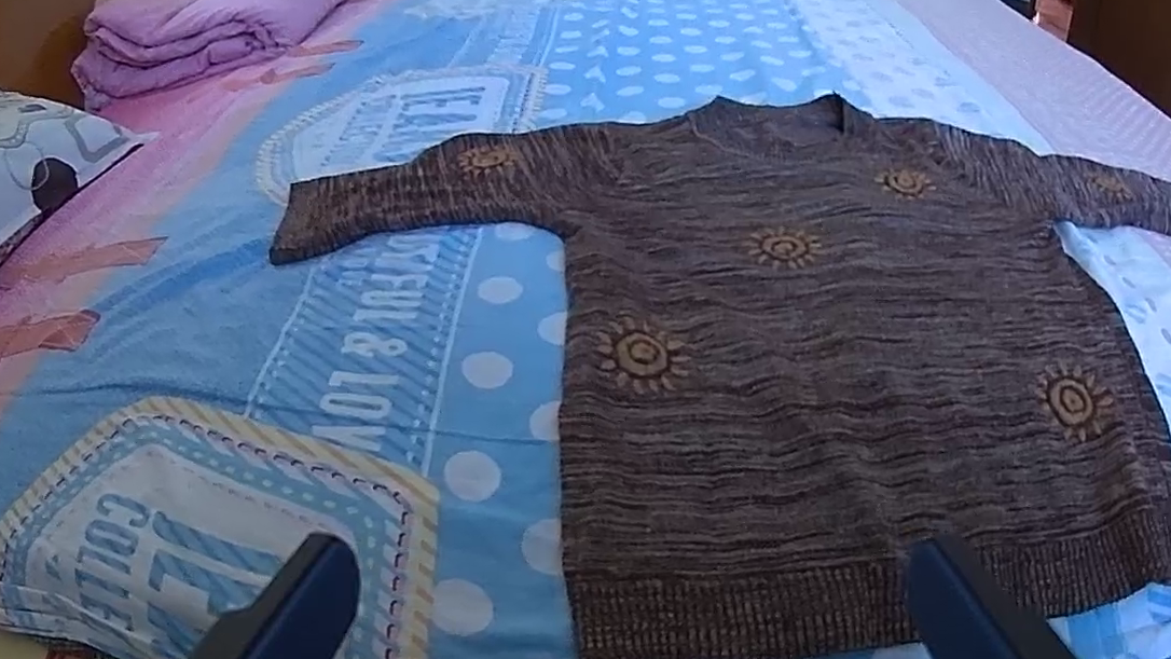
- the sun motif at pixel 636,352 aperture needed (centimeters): 5.4
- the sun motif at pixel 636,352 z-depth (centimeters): 37.6
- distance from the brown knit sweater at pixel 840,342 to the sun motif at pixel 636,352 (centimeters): 12.1
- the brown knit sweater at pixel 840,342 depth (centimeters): 37.6
